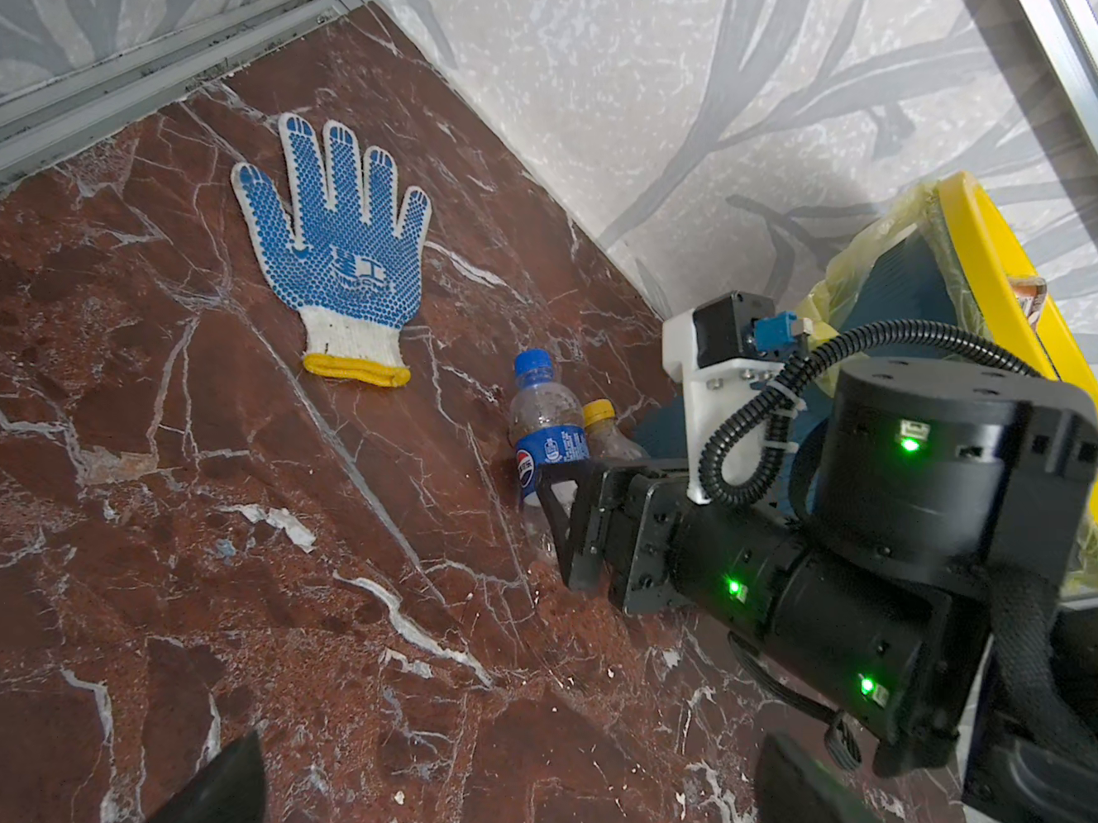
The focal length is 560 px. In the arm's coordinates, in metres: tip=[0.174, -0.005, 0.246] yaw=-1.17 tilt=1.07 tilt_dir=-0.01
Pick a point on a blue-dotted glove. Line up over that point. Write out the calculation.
Blue-dotted glove: at (343, 264)
Spot straight below the gripper: (202, 765)
Offset right in the picture: about 0.025 m
Offset up in the picture: about 0.308 m
Picture right, in the arm's axes = (cos(yaw), sin(yaw)) = (cos(-1.17), sin(-1.17)) = (0.390, -0.921)
Picture up, in the arm's axes = (-sin(yaw), cos(yaw)) = (0.921, 0.390)
Move = offset right * picture right + offset up * picture up = 0.025 * (0.390, -0.921) + 0.308 * (0.921, 0.390) = (0.293, 0.097) m
Target = tip + move = (0.174, -0.005) + (0.293, 0.097) = (0.467, 0.092) m
Distance to move = sqrt(0.293^2 + 0.097^2) = 0.309 m
Lined up already (within 0.02 m)? 0.309 >= 0.02, so no
